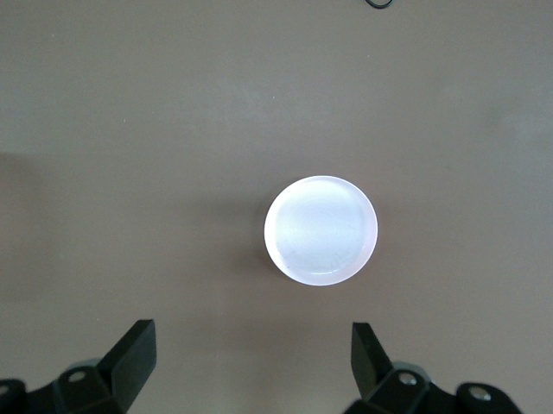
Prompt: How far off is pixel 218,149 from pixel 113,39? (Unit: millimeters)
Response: 232 millimetres

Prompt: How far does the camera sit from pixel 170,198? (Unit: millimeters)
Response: 556 millimetres

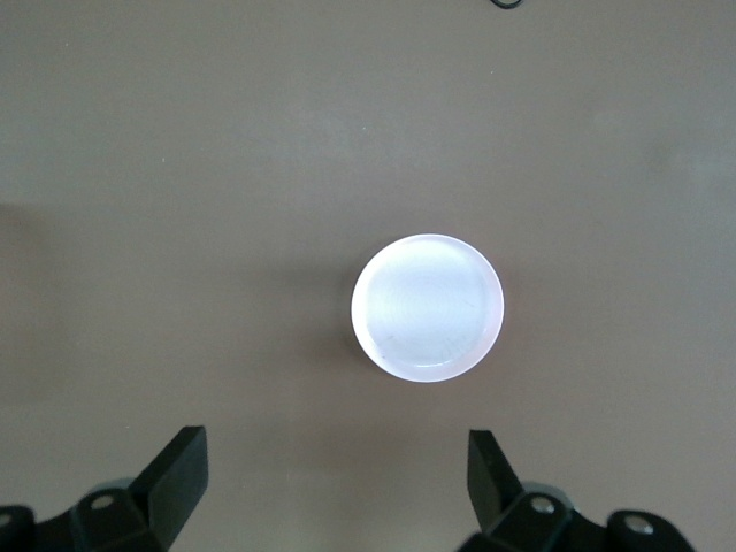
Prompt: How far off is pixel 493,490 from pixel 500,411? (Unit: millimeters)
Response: 500 millimetres

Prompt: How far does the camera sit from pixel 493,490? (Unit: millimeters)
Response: 117 millimetres

